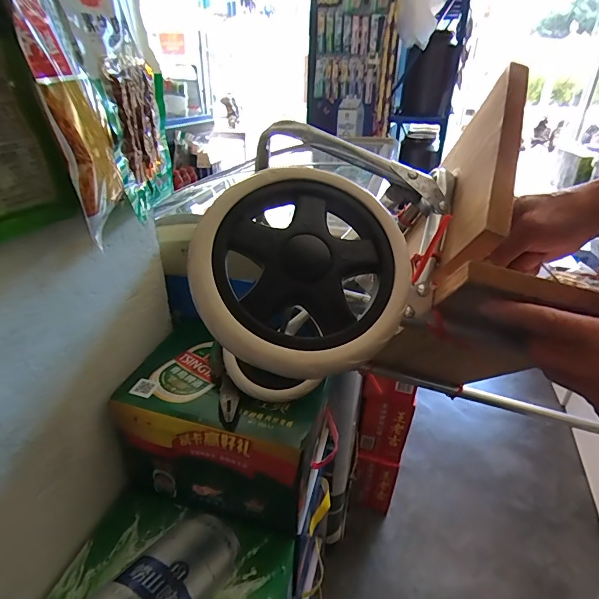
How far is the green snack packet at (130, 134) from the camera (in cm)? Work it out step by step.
Opposite edges: (118, 48), (158, 202)
Actual span ≈ 20.6 cm
Span in pixels = √((158 - 118)² + (202 - 48)²) = 159 px
Focal length ≈ 400 px
Distance = focal length × actual span / span in pixels = 400 × 20.6 / 159 = 51.8 cm
